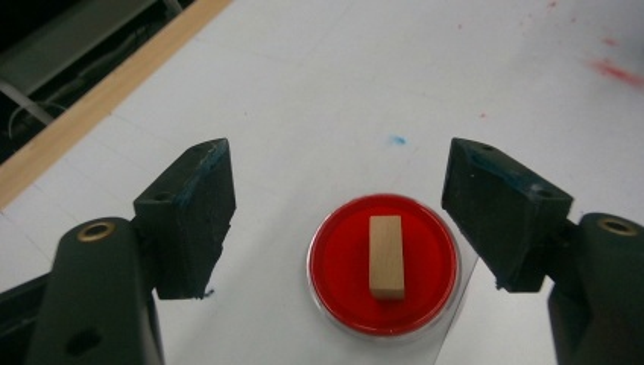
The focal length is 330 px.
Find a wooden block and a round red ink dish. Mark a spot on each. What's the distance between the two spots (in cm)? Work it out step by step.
Wooden block: at (385, 227), depth ~ 15.6 cm
Round red ink dish: at (378, 320), depth ~ 15.7 cm
Difference in the image plane ~ 4.5 cm
Depth difference = 15.7 - 15.6 = 0.1 cm
Distance = sqrt(difference in the image plane**2 + depth difference**2) = sqrt(4.5**2 + 0.1**2) = 4.5 cm
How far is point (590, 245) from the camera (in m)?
0.067
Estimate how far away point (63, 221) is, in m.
0.257
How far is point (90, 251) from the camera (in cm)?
6.6
